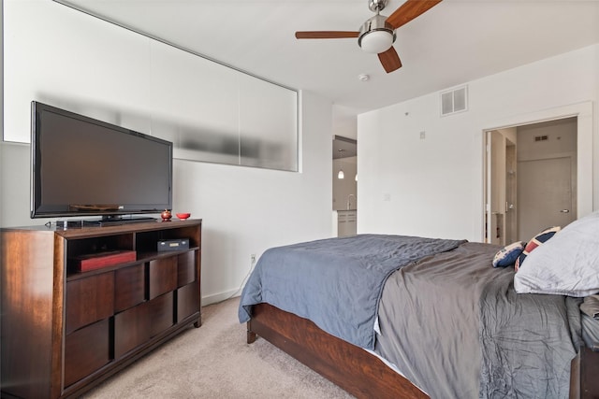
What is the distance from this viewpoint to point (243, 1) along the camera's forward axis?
215 cm

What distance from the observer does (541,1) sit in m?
2.14

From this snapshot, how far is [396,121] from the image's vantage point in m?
4.42

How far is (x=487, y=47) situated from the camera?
2775 millimetres

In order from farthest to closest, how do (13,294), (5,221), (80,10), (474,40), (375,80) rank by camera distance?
(375,80)
(474,40)
(80,10)
(5,221)
(13,294)

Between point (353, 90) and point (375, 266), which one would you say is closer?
point (375, 266)

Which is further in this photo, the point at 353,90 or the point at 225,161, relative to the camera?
the point at 353,90

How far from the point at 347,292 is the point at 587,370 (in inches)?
35.6

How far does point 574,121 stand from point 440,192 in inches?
114

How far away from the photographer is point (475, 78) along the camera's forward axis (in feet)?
11.5

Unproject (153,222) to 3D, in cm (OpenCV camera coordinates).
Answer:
(-102, 16, 189)

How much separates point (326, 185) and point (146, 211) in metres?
2.64

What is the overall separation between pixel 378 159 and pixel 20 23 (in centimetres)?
439

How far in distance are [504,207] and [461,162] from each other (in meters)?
1.29

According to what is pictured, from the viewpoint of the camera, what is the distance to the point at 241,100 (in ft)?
10.7

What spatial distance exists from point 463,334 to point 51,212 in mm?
2097

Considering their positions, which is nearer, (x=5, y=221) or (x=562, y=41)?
(x=5, y=221)

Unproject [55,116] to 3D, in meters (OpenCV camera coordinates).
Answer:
(-1.35, -0.46, 1.49)

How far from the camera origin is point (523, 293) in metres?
1.04

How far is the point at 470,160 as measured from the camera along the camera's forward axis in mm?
3631

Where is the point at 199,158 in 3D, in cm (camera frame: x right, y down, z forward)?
(-106, -44, 287)

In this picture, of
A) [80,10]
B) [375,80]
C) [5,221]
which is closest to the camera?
[5,221]

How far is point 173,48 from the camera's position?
2721 millimetres
